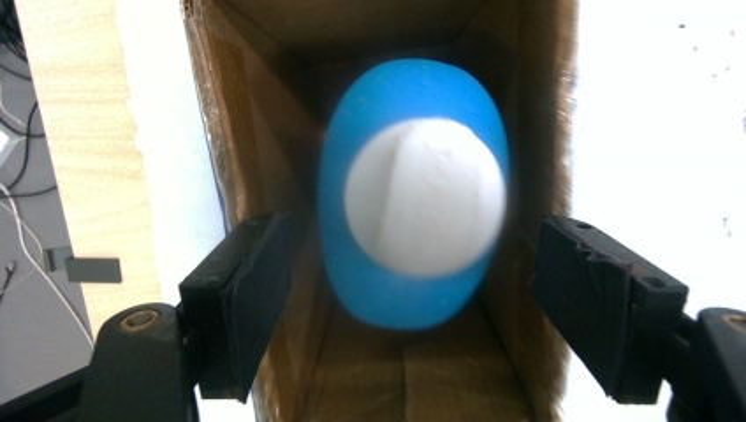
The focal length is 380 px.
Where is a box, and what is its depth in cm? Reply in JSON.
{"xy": [284, 51], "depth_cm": 18.3}
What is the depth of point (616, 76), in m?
0.252
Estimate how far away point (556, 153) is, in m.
0.104
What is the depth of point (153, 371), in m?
0.052
